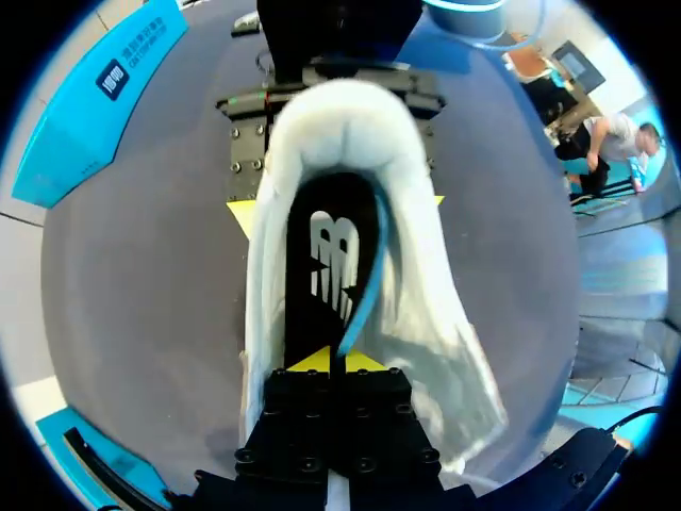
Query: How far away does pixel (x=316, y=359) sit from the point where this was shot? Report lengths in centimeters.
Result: 10.0 cm
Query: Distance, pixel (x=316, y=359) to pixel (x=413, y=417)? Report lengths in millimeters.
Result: 54 mm
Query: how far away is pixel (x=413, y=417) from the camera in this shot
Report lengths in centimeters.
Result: 6.1 cm
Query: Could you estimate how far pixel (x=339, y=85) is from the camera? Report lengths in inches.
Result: 1.9 in
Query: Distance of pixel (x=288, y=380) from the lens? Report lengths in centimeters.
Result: 8.2 cm
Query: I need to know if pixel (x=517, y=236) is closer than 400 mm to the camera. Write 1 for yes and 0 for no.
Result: 1
